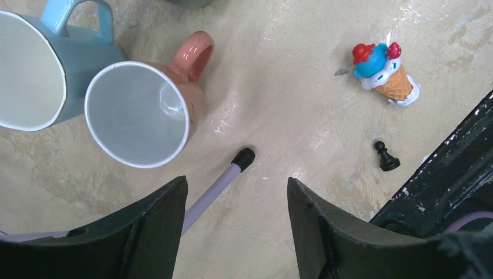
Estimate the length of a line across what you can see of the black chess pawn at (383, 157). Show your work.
Actual size: about 3.2 cm
Opposite edges: (373, 146), (394, 168)
Size in pixels = sqrt((394 - 373)^2 + (168 - 146)^2) = 30 px
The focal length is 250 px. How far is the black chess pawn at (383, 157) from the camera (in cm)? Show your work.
Distance from the camera = focal length * actual size / size in pixels = 250 * 3.2 / 30 = 26.7 cm
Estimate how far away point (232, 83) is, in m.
0.273
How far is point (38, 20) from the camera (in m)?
0.169
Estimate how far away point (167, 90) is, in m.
0.278
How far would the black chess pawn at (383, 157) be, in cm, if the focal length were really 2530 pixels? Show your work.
Distance from the camera = focal length * actual size / size in pixels = 2530 * 3.2 / 30 = 269.9 cm
